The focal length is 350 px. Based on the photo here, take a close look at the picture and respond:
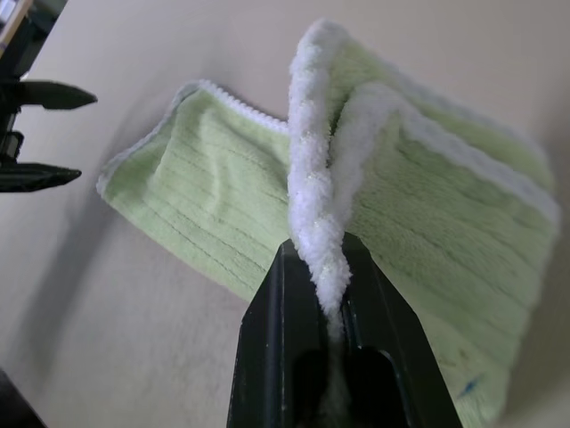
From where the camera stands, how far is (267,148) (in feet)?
0.828

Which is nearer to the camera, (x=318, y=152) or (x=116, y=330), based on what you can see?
(x=318, y=152)

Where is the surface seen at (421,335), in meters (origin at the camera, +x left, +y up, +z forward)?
(-0.024, -0.021, 0.061)

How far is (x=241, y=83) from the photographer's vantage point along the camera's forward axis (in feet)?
0.989

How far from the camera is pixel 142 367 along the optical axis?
25.0 centimetres

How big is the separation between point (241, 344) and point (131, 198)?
0.288 meters

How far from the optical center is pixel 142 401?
0.241 m

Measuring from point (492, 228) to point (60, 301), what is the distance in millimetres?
361

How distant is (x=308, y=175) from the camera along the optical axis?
0.076 m

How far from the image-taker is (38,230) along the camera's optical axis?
1.297ft

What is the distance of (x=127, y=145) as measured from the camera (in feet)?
1.172

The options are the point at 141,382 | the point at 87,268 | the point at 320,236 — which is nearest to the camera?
the point at 320,236

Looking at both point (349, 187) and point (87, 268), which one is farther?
point (87, 268)

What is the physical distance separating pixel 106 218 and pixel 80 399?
0.154 m

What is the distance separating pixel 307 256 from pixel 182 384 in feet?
0.671

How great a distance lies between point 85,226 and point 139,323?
13.8 centimetres

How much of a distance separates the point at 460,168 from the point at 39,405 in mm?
367

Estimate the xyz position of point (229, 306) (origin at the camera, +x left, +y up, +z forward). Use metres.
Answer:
(0.035, -0.060, 0.228)

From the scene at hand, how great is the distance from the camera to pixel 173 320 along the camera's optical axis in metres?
0.250

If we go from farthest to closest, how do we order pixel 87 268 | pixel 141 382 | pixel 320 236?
pixel 87 268 > pixel 141 382 > pixel 320 236

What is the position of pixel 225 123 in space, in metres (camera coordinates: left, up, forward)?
(0.047, 0.074, 0.287)

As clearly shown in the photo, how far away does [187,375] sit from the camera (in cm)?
22.9

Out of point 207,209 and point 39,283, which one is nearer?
point 207,209
